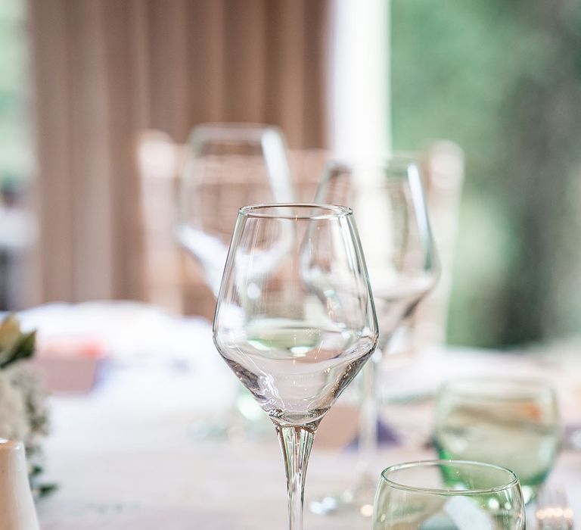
Q1. The green tinted drinking glass at (448, 497) is how far from the camera?
A1. Roughly 0.653 metres.

Q2. Teleop here, how wide is the wine glass stem at (368, 419) so I can set the jaws?
A2. Around 0.011 metres, I'd say.

Q3. What would the clear wine glass at (388, 281) measure tip to tip?
A3. Probably 0.227 metres.

